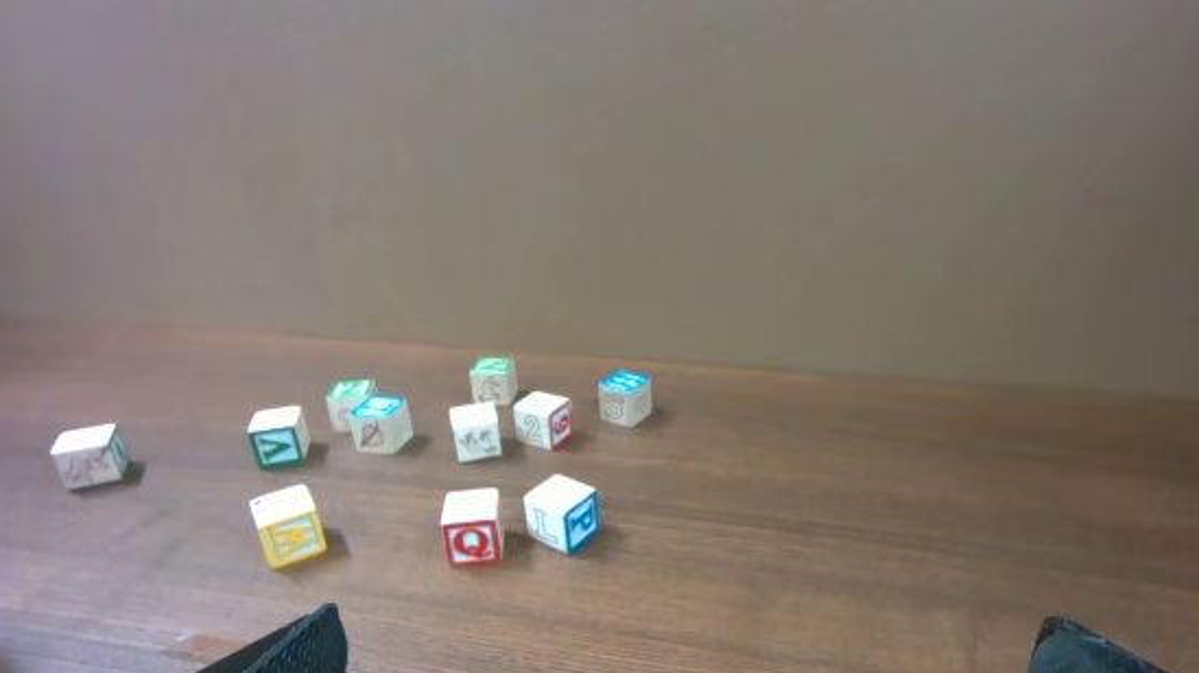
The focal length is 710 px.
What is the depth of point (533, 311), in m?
0.648
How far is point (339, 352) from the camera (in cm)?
66.3
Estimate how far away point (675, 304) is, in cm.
62.1
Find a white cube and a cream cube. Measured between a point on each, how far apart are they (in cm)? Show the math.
White cube: pixel (90, 451), depth ~ 45.4 cm
Cream cube: pixel (542, 411), depth ~ 48.9 cm
Offset across the image ~ 28.8 cm
Depth offset = 48.9 - 45.4 = 3.5 cm
Straight-line distance = sqrt(offset across the image**2 + depth offset**2) = sqrt(28.8**2 + 3.5**2) = 29.0 cm
